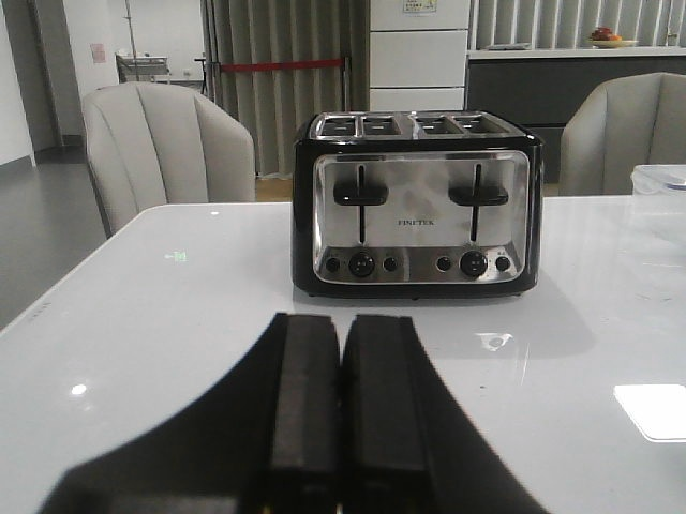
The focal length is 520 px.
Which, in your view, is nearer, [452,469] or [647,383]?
[452,469]

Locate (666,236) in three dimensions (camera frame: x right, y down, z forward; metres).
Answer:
(0.451, 0.004, 0.742)

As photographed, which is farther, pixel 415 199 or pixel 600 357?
pixel 415 199

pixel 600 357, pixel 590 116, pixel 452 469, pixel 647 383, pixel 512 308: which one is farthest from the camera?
pixel 590 116

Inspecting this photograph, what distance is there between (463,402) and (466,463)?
1.181ft

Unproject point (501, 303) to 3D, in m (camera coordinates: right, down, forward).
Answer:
(0.169, 0.076, 0.567)

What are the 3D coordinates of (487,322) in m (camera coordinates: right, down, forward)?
(0.144, 0.090, 0.528)

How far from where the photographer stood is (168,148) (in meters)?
1.552

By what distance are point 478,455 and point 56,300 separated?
0.624 m

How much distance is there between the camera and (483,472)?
7.1cm

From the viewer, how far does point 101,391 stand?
1.424 feet

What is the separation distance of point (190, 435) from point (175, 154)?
1587 mm

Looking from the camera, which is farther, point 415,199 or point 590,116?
point 590,116

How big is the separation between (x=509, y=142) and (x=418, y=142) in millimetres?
87

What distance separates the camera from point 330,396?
88mm

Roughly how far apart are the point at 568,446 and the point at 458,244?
0.228 metres

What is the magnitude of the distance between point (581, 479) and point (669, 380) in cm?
15.3

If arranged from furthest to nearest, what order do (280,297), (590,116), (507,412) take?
(590,116)
(280,297)
(507,412)

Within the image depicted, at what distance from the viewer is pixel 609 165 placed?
166.7cm

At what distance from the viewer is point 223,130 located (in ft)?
5.291

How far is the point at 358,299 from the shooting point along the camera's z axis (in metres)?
0.578

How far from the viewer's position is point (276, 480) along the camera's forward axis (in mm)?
71

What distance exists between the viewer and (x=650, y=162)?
1.639m
